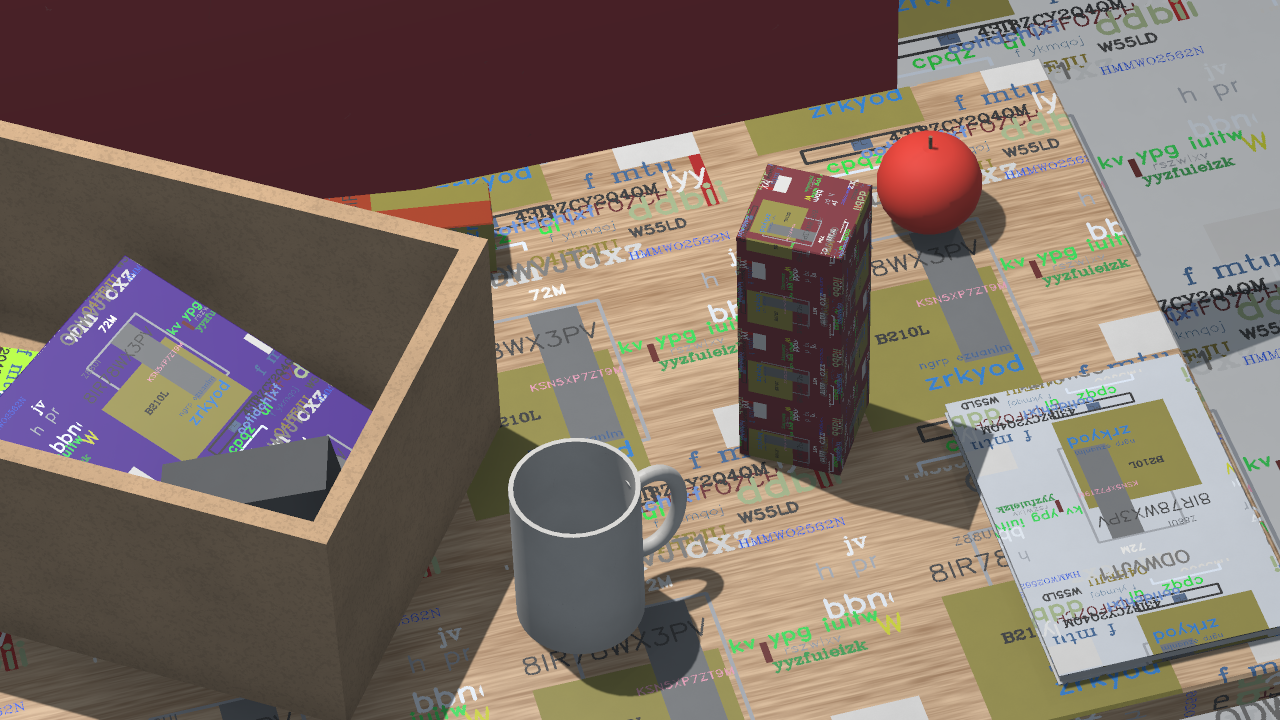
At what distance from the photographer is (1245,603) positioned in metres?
2.901

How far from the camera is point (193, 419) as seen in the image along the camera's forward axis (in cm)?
292.0

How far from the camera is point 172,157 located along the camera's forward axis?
3.576 meters

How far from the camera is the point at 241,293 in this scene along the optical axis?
300.4 centimetres

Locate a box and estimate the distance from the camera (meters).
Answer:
(804,318), 2.895 meters

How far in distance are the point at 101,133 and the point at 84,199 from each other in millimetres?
553

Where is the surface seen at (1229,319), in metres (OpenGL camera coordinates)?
(0.524, 0.036, -4.198)

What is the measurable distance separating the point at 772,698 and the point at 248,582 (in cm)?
33.0

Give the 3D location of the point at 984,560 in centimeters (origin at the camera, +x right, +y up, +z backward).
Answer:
(21.4, -12.5, -294.1)

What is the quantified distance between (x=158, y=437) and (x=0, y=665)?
0.558 ft

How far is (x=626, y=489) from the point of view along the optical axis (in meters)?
2.878

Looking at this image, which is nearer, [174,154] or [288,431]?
[288,431]

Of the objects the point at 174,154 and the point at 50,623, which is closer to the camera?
the point at 50,623

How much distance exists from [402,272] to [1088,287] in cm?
47.1

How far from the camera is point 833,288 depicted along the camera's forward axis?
2867 millimetres

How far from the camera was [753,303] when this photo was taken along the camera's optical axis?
9.513ft

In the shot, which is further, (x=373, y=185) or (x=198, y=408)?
(x=373, y=185)

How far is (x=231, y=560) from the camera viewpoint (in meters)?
2.784
